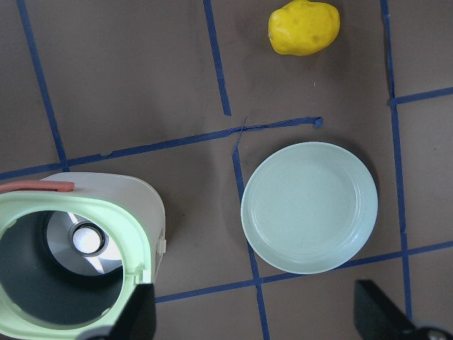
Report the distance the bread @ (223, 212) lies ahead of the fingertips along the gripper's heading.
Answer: I'd need a view that shows the bread, and this one doesn't.
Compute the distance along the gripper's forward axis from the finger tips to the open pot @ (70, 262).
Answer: Still 278 mm.
